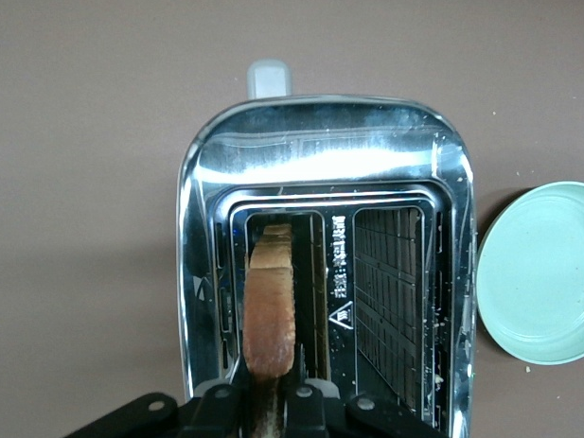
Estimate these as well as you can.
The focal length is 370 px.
* **point (269, 104) observed depth (centimeters):** 17.3
* **point (460, 177) depth from viewpoint (centimeters):** 18.9
* **camera range to point (492, 387) (centimeters):** 41.3
* **point (147, 392) camera depth (centimeters):** 35.1
